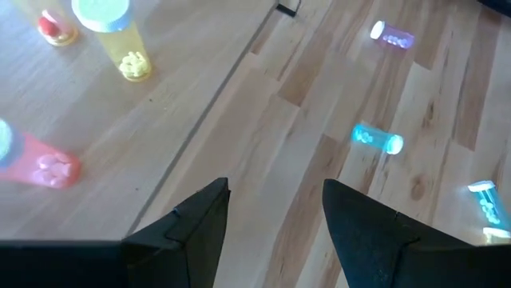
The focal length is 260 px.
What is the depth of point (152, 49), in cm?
19.7
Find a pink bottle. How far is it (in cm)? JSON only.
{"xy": [386, 33], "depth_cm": 41.4}
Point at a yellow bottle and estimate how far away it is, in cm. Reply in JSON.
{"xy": [105, 15], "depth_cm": 13.0}
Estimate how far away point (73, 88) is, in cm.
17.9
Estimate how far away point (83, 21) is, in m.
0.131
